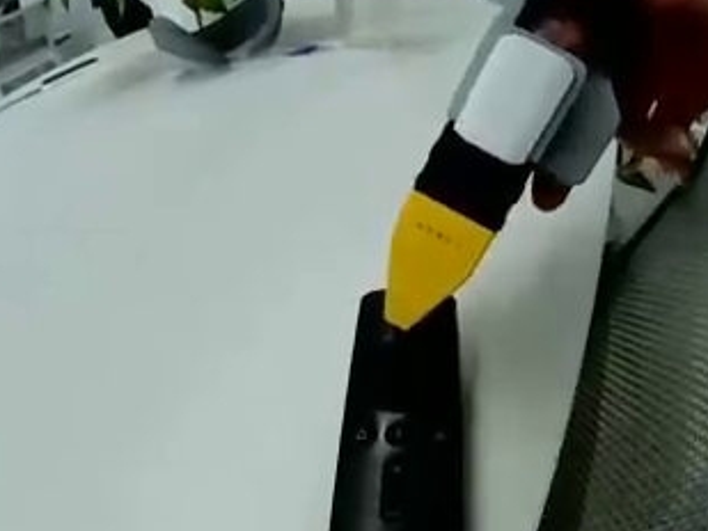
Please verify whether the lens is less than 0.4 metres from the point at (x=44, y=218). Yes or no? Yes
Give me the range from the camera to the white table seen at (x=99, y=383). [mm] Around 181 millimetres
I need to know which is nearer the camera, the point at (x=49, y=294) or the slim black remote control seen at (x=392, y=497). The slim black remote control seen at (x=392, y=497)
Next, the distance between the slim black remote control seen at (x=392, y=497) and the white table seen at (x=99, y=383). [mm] Around 137 millimetres
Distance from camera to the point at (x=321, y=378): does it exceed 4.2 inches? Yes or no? Yes
